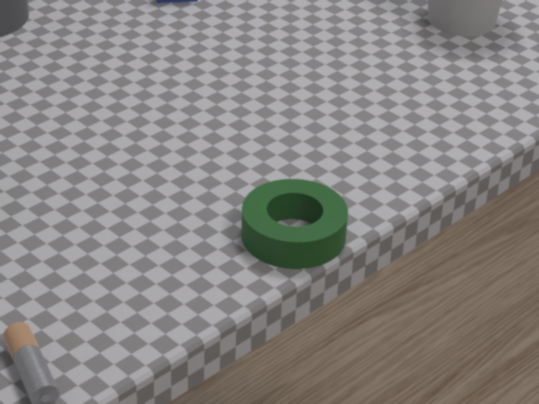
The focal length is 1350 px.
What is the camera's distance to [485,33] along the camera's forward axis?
38.16 inches

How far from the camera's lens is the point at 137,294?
726 millimetres

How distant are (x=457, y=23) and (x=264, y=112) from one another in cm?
17.4

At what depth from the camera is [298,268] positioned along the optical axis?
0.75 m

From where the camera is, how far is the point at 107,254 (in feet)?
2.47

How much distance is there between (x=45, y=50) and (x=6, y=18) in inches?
1.48

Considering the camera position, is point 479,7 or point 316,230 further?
point 479,7

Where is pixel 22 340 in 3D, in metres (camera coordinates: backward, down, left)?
(-0.672, 0.069, 0.123)

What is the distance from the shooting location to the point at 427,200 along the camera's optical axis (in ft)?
2.63

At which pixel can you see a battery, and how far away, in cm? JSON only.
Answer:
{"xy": [30, 364], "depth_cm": 65.9}

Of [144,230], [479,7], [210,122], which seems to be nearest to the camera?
[144,230]

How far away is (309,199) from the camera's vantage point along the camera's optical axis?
2.533ft

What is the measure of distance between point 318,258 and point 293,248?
1.7 cm

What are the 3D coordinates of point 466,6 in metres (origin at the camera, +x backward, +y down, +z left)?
(-0.947, -0.137, -0.138)

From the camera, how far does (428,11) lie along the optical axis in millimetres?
981

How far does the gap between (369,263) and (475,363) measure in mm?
1181

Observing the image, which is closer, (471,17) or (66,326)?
(66,326)

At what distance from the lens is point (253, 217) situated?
752 mm
